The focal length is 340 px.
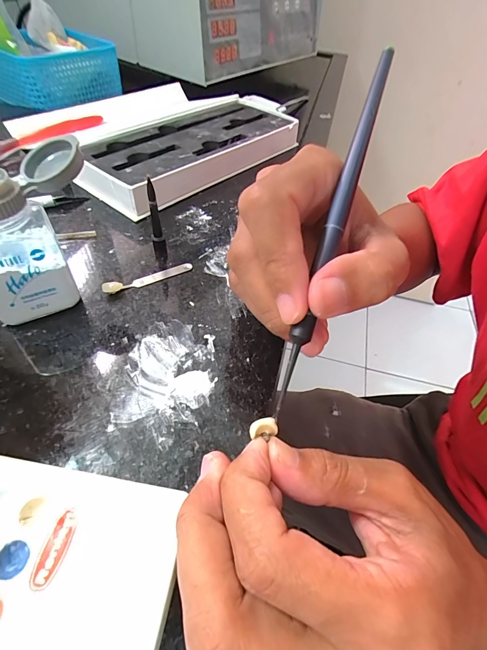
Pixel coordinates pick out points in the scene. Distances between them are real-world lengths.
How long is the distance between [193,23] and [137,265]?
0.534 m

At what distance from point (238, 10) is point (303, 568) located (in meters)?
0.627

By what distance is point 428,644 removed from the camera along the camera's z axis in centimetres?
8.7

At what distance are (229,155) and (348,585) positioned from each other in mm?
298

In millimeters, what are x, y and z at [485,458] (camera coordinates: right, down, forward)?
(196, 108, 274)

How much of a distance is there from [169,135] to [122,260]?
0.155m

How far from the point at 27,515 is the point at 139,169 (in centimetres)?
23.2

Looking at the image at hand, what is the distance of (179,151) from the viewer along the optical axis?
11.12 inches

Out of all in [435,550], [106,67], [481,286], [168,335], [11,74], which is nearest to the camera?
[435,550]

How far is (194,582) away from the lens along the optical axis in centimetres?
9.1

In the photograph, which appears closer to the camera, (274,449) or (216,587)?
(216,587)

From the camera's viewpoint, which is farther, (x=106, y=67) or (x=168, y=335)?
(x=106, y=67)

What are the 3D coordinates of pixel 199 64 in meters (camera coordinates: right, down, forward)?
(-0.083, -0.493, 0.640)

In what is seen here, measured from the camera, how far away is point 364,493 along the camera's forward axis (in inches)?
4.89

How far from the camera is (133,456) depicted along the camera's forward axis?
0.465 ft

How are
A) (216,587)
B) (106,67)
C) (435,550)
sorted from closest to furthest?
1. (216,587)
2. (435,550)
3. (106,67)

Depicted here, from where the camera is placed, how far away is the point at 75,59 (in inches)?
15.57

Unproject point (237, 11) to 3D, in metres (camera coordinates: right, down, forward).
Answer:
(-0.008, -0.434, 0.468)

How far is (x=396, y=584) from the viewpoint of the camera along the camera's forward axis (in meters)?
0.094

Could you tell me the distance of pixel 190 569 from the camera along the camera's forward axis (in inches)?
3.69

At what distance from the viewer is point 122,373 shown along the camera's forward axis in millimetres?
167

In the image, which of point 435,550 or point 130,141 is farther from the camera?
point 130,141

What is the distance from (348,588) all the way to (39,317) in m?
0.183
